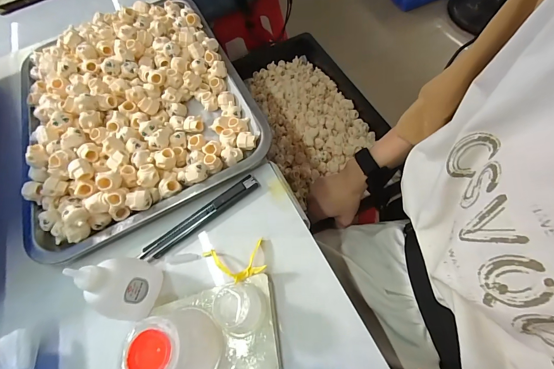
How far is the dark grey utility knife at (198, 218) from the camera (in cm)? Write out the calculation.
Edge pixels: (140, 260), (256, 180)
Real size parallel to the image plane ≈ 13.8 cm
Size in pixels = √((256 - 140)² + (260 - 180)²) = 141 px
Focal length ≈ 310 px
Distance from the camera = focal length × real size / size in pixels = 310 × 13.8 / 141 = 30.3 cm
